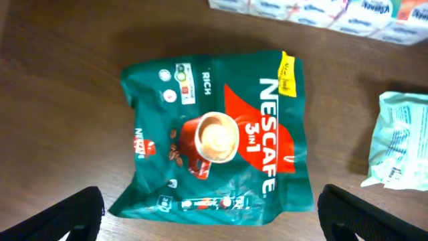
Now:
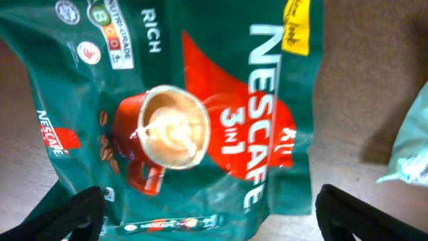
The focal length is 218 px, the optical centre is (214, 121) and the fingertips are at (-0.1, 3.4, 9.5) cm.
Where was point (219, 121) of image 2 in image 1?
[244, 130]
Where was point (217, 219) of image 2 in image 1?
[244, 201]
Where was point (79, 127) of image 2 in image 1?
[157, 140]
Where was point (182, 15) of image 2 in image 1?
[224, 75]
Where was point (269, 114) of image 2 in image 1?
[274, 129]
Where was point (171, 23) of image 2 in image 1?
[218, 79]
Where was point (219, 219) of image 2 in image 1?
[245, 201]
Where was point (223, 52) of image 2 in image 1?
[245, 93]
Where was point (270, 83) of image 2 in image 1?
[273, 110]
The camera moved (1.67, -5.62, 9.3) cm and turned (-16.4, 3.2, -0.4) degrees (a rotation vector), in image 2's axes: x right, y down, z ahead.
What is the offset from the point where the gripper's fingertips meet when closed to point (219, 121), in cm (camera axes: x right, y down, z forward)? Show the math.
In image 1: (244, 130)
Lens distortion: small
Without the rotation = (244, 130) rotated by (16.4, -3.2, 0.4) degrees = (232, 67)
Shift in y = 67 − 121 = -54 px
Pixels from centre = 67 − 121 = -54 px
Depth = (focal length × move down − pixels from centre × move ahead) ÷ shift = (218 × (-5.62) − (-54) × 9.3) ÷ (-54) = (-1225.16 − (-502.2)) ÷ (-54) = -722.96 ÷ (-54) = 13.4 cm
Right of the camera = (x − centre x) × depth ÷ focal length = (219 − 214) × 13.4 ÷ 218 = 0.3 cm
Down from the camera = (y − centre y) × depth ÷ focal length = (121 − 121) × 13.4 ÷ 218 = 0.0 cm
Offset = (right, down, depth) − fingertips = (0.3, 0.0, 13.4) − (-0.1, 3.4, 9.5) = (0.4, -3.4, 3.9) cm
Is that point where the fingertips would close? no
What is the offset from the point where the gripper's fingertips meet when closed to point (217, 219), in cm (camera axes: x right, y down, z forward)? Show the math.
In image 1: (244, 201)
Lens distortion: small
Without the rotation = (244, 201) rotated by (16.4, -3.2, 0.4) degrees = (230, 135)
Shift in y = 135 − 219 = -84 px
Pixels from centre = 135 − 121 = 14 px
Depth = (focal length × move down − pixels from centre × move ahead) ÷ shift = (218 × (-5.62) − 14 × 9.3) ÷ (-84) = (-1225.16 − 130.2) ÷ (-84) = -1355.36 ÷ (-84) = 16.1 cm
Right of the camera = (x − centre x) × depth ÷ focal length = (217 − 214) × 16.1 ÷ 218 = 0.2 cm
Down from the camera = (y − centre y) × depth ÷ focal length = (219 − 121) × 16.1 ÷ 218 = 7.2 cm
Offset = (right, down, depth) − fingertips = (0.2, 7.2, 16.1) − (-0.1, 3.4, 9.5) = (0.3, 3.8, 6.6) cm
Is that point where the fingertips would close? no
